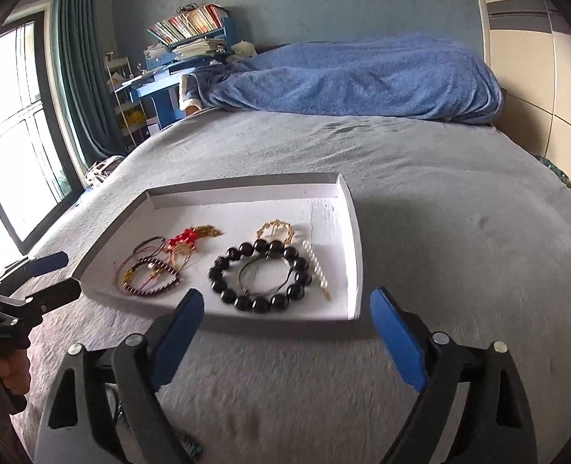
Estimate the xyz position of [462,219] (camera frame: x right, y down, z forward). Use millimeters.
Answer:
(223, -15, 233)

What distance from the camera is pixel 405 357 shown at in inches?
2.74

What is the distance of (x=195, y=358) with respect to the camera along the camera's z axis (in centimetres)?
14.9

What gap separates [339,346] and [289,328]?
0.042 m

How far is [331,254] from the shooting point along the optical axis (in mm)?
216

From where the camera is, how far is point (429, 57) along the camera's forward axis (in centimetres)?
58.1

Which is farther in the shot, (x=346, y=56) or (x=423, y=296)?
(x=346, y=56)

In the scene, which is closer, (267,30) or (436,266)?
(436,266)

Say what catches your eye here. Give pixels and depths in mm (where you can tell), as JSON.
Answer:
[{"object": "shallow white tray", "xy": [349, 239]}, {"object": "red bead ornament", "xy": [183, 239], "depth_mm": 255}, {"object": "black bead bracelet", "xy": [261, 275]}, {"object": "small dark-bead bracelet", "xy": [151, 277]}, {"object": "pearl clip", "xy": [316, 262], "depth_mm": 206}]

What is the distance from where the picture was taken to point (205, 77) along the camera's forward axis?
2.828ft

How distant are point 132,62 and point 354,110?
2.082 meters

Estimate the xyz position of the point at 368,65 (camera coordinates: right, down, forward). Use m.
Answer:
(0.335, -0.670, 0.724)

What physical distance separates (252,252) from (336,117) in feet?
2.245

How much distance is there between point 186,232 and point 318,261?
157 millimetres

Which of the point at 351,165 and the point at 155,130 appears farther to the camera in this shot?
the point at 155,130

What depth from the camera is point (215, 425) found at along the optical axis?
0.108 metres

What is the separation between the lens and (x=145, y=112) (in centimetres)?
169.5

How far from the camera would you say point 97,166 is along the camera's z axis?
131.1 cm
